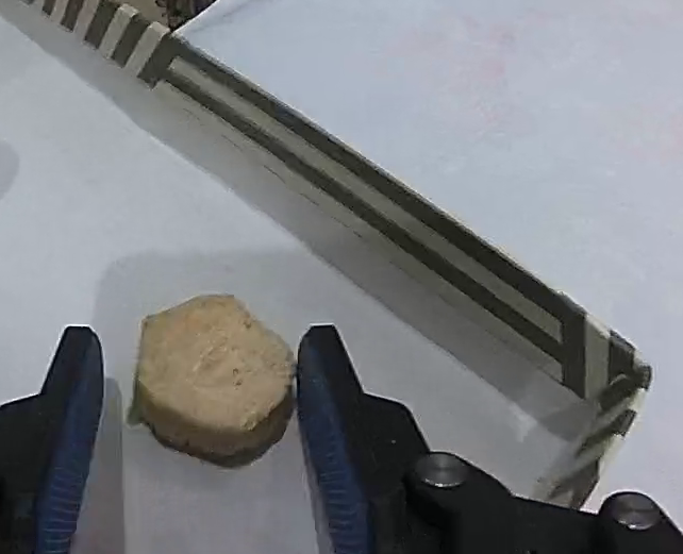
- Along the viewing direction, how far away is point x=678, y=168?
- About 18.3 centimeters
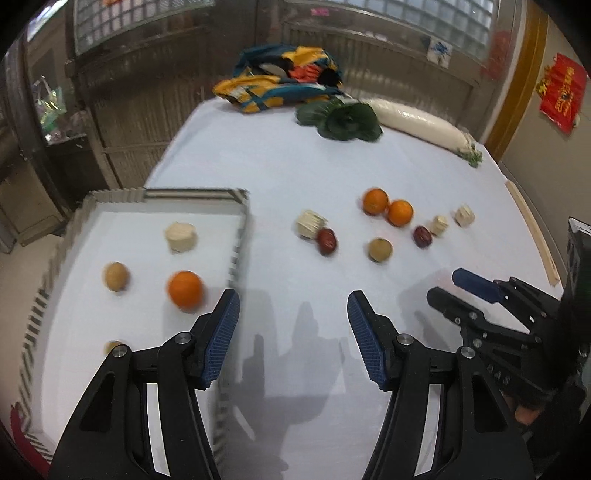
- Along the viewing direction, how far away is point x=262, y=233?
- About 23.6 centimeters
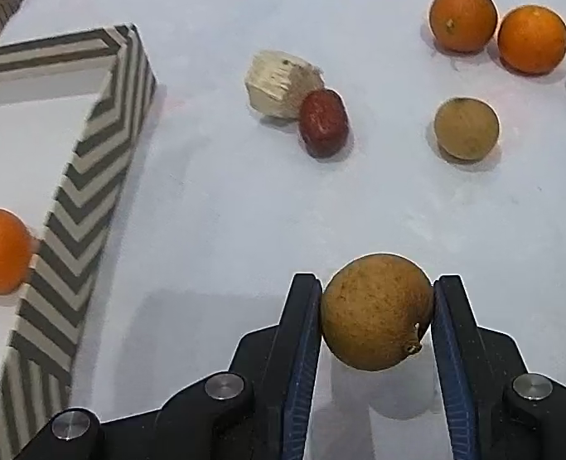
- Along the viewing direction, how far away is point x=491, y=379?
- About 8.1 centimeters
